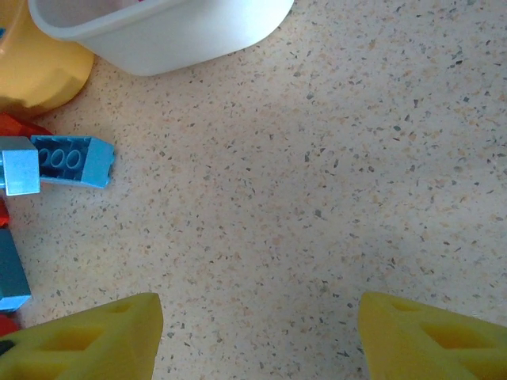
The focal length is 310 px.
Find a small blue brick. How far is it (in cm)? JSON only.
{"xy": [71, 160], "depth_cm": 21.1}
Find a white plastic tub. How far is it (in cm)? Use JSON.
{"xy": [148, 37], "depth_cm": 17.0}
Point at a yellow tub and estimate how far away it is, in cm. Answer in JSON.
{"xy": [44, 70], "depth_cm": 21.3}
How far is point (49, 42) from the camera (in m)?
0.205
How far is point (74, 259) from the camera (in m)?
0.218
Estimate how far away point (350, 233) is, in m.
0.155
